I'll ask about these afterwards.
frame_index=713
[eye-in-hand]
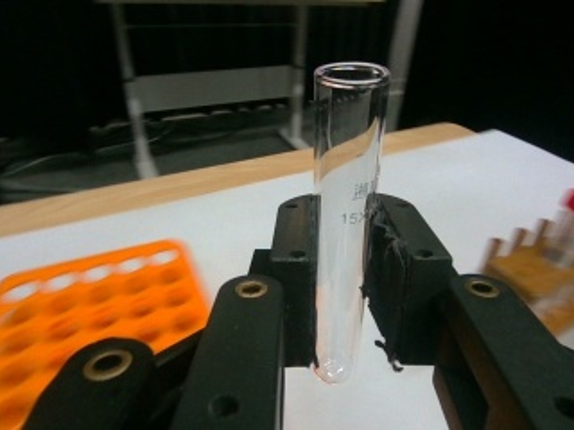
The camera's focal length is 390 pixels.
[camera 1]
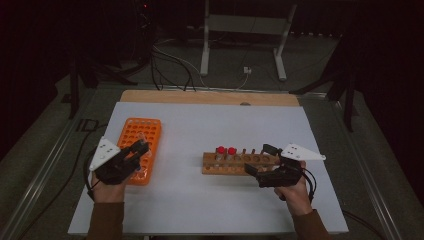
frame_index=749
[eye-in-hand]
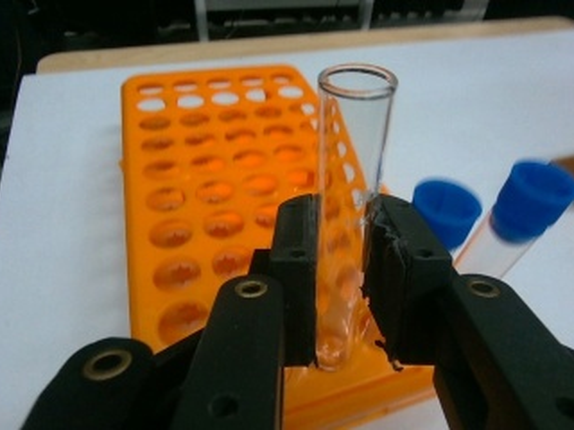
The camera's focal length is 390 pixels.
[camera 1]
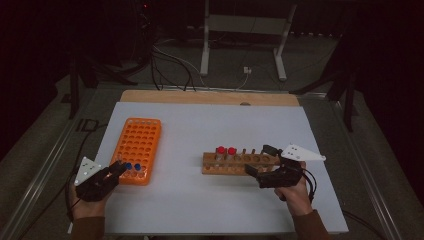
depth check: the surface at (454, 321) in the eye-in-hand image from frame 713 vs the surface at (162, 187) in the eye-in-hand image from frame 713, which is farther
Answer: surface at (162, 187) in the eye-in-hand image from frame 713
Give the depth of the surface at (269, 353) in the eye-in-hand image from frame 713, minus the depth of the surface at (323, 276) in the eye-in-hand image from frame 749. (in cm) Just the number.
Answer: -3.0
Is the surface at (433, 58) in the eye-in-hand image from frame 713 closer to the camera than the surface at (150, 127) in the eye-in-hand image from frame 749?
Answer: no
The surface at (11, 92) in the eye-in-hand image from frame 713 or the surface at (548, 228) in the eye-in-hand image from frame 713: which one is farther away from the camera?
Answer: surface at (11, 92) in the eye-in-hand image from frame 713
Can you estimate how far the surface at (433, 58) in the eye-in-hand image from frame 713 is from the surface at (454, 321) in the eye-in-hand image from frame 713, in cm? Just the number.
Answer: 160.8
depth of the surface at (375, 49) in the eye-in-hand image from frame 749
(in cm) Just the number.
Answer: 44.9
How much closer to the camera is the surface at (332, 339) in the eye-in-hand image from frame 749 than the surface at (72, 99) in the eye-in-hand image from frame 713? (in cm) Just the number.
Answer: 138.9
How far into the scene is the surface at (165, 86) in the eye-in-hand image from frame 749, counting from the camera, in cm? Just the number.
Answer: 26.5
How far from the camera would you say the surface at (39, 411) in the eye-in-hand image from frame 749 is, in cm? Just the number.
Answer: 5.0
